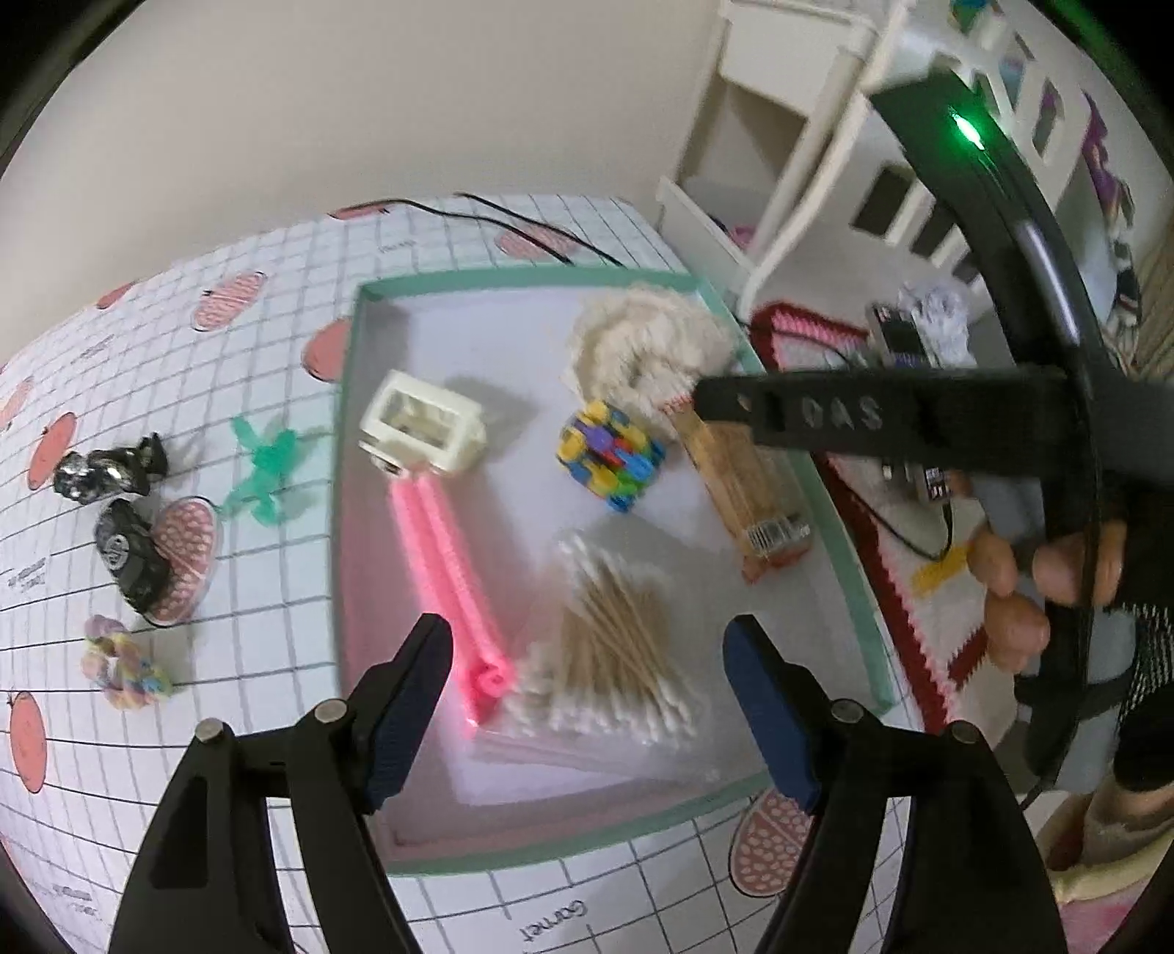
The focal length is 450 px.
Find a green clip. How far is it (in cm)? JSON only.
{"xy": [265, 470], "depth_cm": 18.1}
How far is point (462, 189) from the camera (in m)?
0.402
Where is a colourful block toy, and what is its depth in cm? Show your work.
Location: (610, 459)
Opposite edges: (583, 486), (634, 423)
Apparent span = sqrt((634 - 583)**2 + (486 - 423)**2) = 81 px
Physical span ~ 3.6 cm
Distance from the camera = focal length * physical span / apparent span = 450 * 3.6 / 81 = 20.0 cm
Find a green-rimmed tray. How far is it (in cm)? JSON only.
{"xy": [351, 412], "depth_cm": 20.0}
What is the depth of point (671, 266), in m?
0.341
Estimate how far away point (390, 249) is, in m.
0.289
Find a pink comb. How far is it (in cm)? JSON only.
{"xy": [448, 566], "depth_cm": 16.4}
